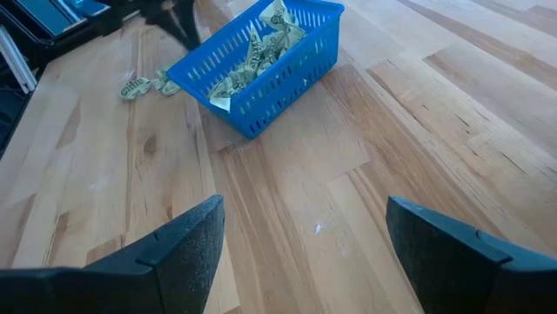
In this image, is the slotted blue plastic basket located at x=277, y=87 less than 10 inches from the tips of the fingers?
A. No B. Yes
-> B. Yes
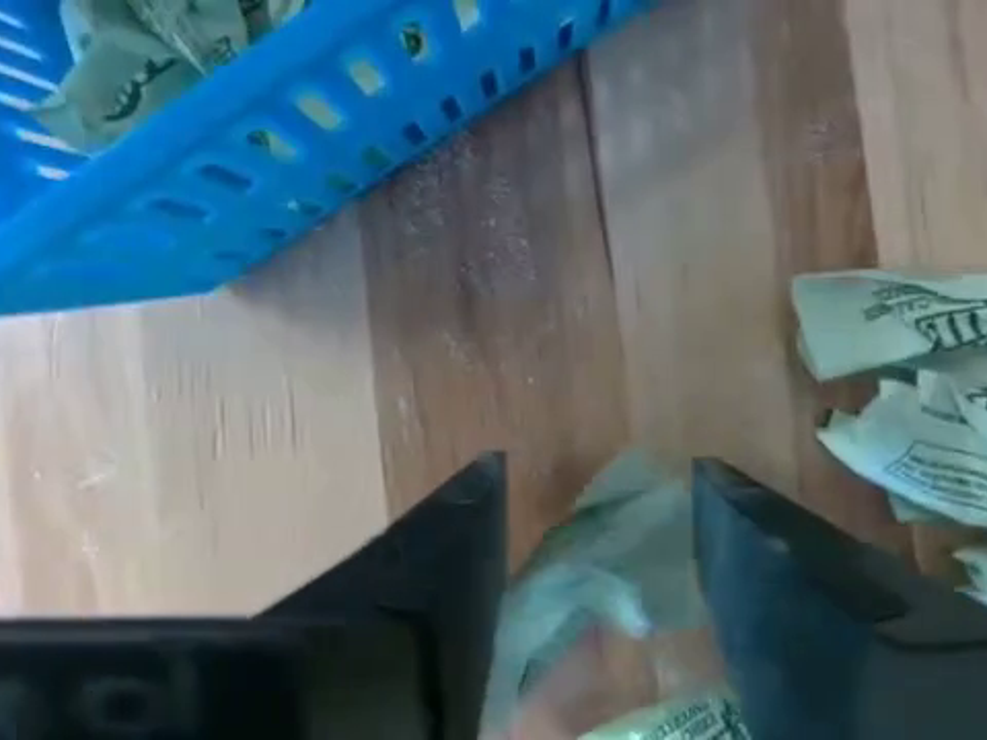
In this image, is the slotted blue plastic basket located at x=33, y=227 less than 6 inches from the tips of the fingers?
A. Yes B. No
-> A. Yes
